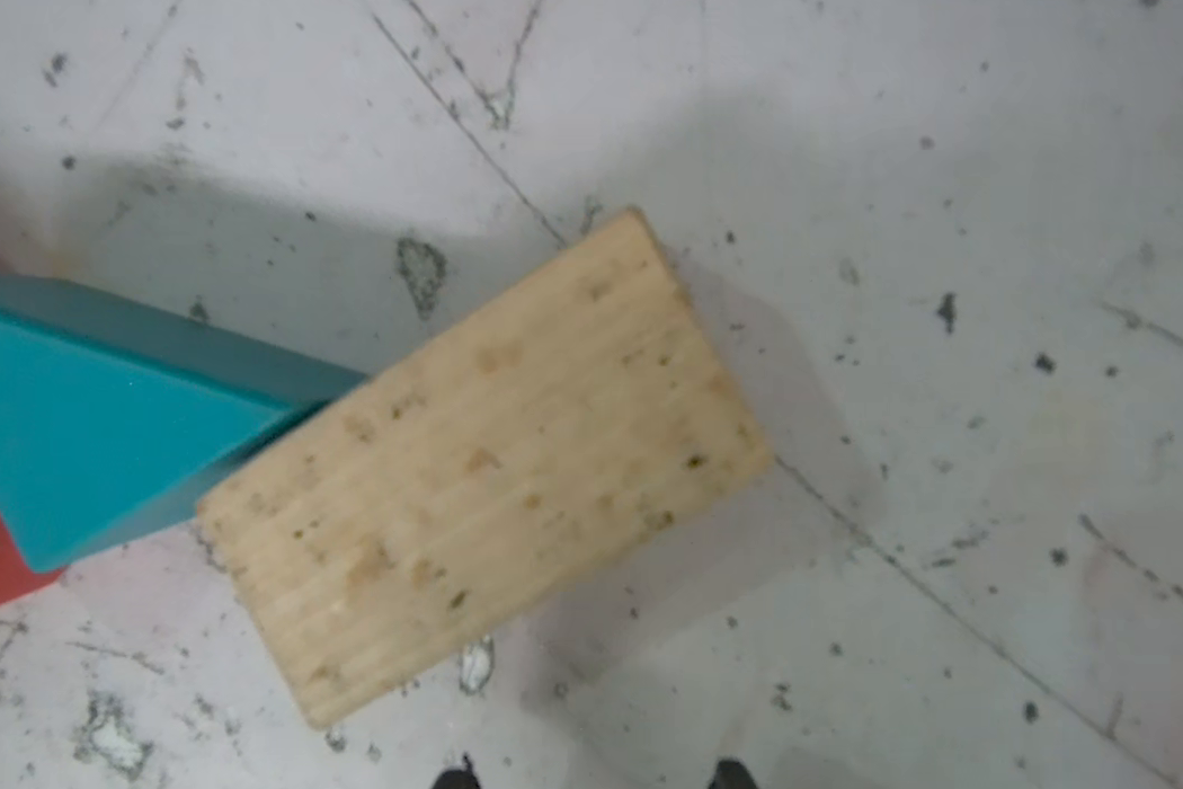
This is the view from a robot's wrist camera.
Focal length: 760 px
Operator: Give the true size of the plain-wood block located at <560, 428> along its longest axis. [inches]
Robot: About 2.3 in
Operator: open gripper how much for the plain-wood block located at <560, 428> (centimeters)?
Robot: About 2.8 cm
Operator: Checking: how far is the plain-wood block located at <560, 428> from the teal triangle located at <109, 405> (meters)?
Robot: About 0.053 m
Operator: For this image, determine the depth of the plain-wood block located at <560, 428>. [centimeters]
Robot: About 8.0 cm
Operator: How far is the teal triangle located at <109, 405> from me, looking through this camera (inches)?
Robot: About 3.5 in
